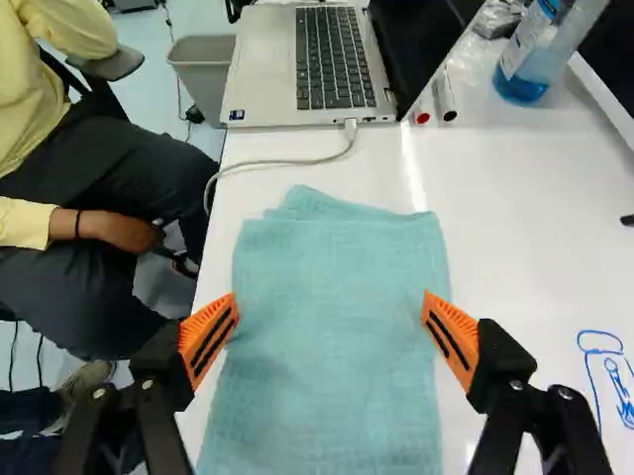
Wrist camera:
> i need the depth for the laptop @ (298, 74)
330 mm
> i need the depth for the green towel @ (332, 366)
172 mm
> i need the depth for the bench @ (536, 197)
261 mm
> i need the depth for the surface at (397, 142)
292 mm
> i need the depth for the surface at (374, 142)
292 mm
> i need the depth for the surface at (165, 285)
994 mm
